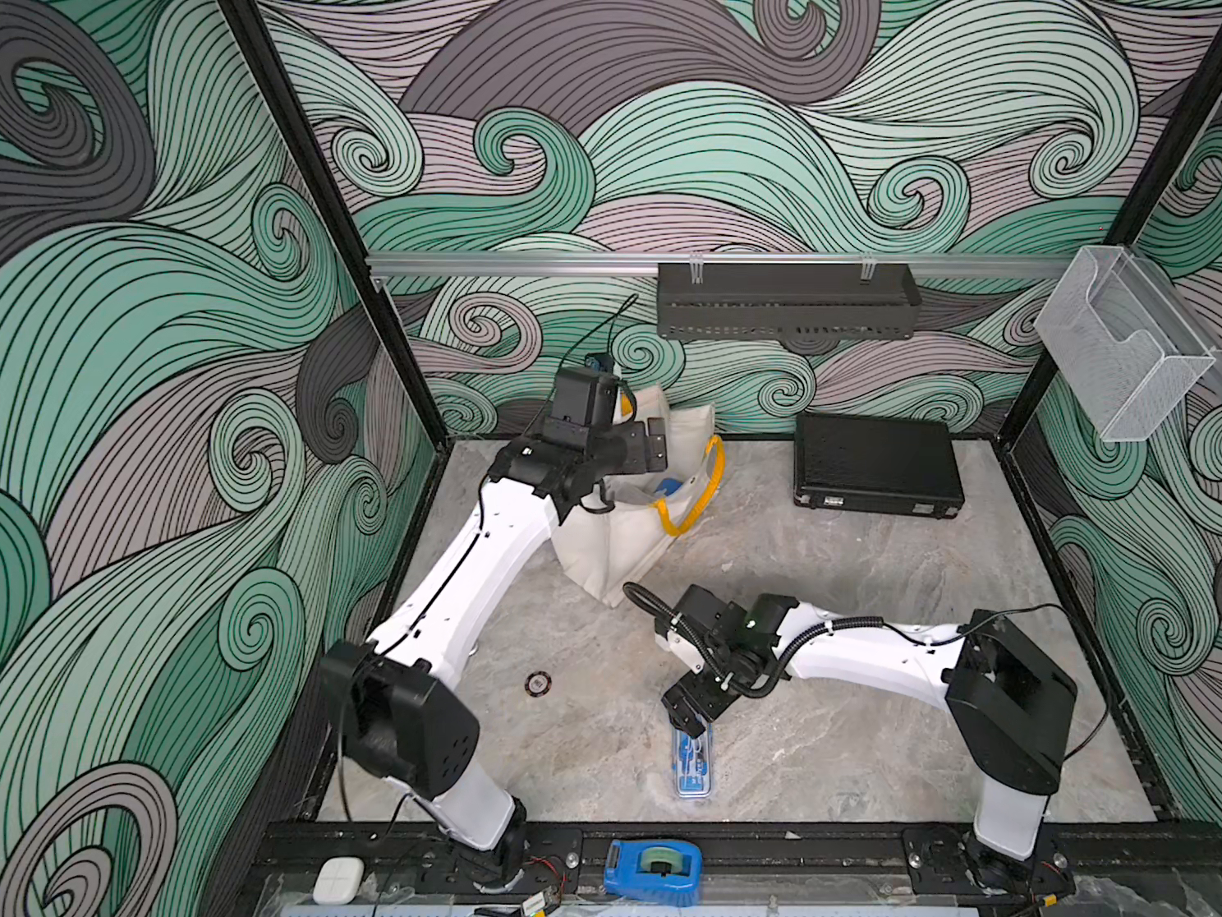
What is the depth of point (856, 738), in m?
0.852
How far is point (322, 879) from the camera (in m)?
0.719
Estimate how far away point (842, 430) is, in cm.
119.8
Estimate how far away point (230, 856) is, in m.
0.717
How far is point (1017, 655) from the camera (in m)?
0.486
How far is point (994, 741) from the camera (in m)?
0.464
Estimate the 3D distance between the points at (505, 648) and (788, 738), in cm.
45.5
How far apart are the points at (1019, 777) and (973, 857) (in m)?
0.264
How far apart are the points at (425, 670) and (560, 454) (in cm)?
21.9
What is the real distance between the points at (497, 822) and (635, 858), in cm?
19.2
